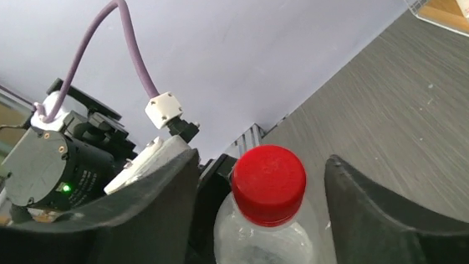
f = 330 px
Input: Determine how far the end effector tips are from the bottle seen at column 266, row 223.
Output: 2.9 cm
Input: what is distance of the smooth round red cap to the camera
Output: 13.5 cm
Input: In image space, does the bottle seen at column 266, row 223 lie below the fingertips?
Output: yes
